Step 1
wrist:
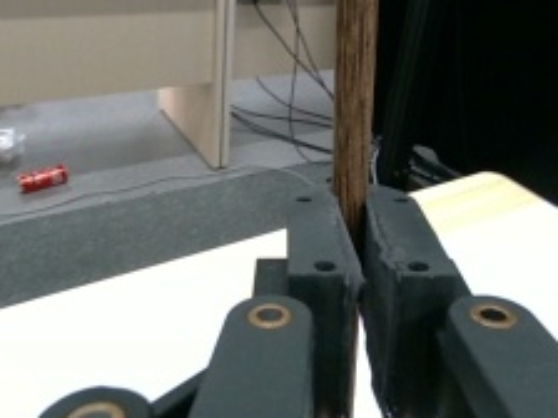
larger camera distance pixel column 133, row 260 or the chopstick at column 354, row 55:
Pixel column 133, row 260.
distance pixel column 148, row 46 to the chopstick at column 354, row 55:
1.60 m.
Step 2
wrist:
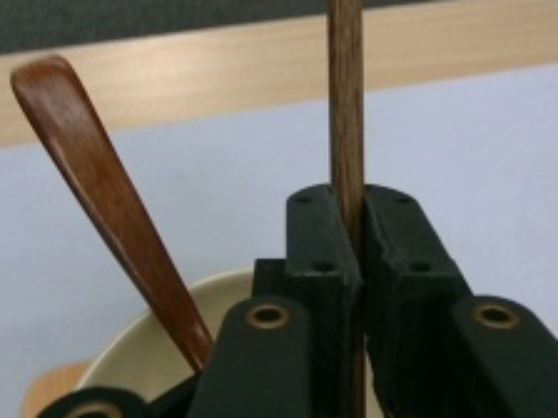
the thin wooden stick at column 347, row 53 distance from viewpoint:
0.10 m.
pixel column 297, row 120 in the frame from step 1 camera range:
2.33 m.
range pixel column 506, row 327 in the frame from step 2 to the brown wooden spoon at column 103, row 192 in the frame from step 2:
0.11 m.
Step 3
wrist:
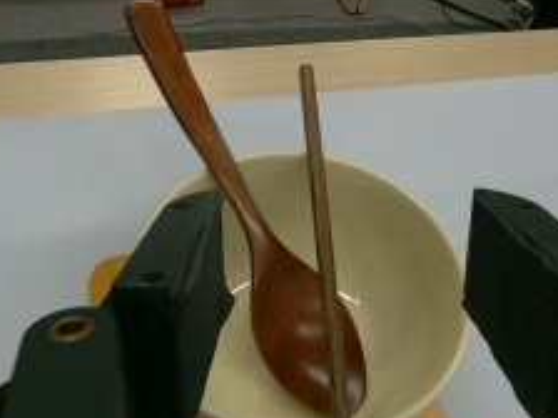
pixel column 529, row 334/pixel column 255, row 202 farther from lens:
Pixel column 255, row 202.
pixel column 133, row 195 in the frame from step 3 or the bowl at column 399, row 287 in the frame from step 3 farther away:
Pixel column 133, row 195 in the frame from step 3.
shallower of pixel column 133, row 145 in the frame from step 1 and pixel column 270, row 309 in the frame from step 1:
Pixel column 270, row 309 in the frame from step 1.
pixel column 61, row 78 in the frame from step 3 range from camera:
0.39 m.
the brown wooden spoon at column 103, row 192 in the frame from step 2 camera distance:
0.15 m.
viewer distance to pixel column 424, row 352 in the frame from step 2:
0.08 m.
